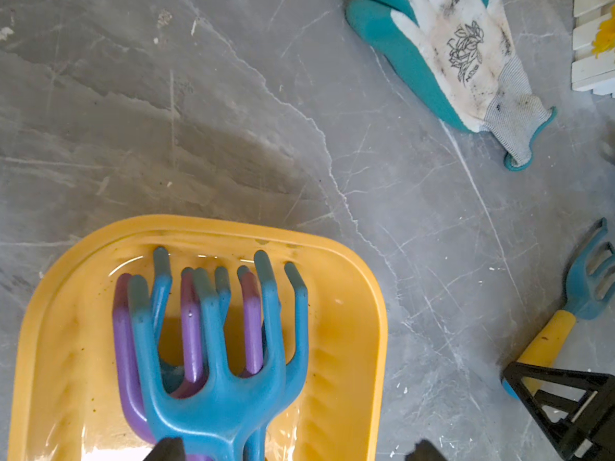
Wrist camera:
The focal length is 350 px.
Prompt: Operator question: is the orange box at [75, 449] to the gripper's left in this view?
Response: Yes.

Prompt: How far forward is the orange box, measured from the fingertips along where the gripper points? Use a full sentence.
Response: Projected onto the approach axis, the distance from the fingertips to the orange box comes to 2.5 inches.

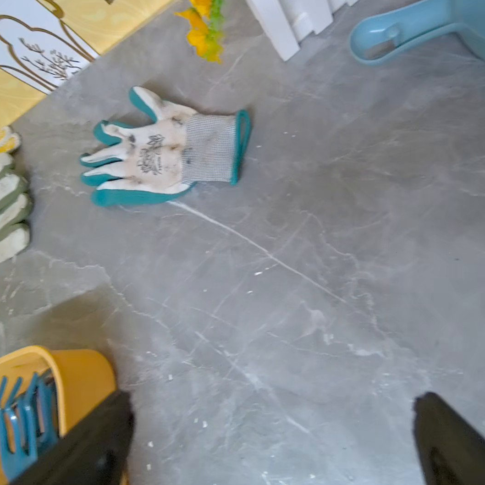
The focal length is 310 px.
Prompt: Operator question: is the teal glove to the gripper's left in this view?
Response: Yes.

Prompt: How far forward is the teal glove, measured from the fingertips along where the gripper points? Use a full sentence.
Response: Projected onto the approach axis, the distance from the fingertips to the teal glove comes to 10.5 inches.

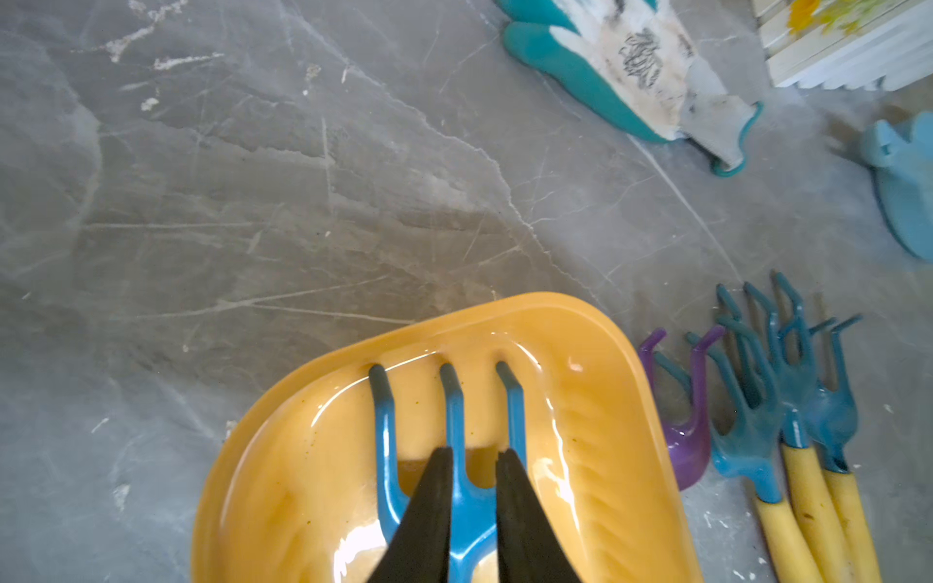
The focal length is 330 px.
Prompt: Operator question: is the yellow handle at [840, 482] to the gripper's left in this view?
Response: No.

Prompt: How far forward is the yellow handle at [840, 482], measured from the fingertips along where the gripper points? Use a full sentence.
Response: Projected onto the approach axis, the distance from the fingertips to the yellow handle at [840, 482] comes to 3.6 inches.

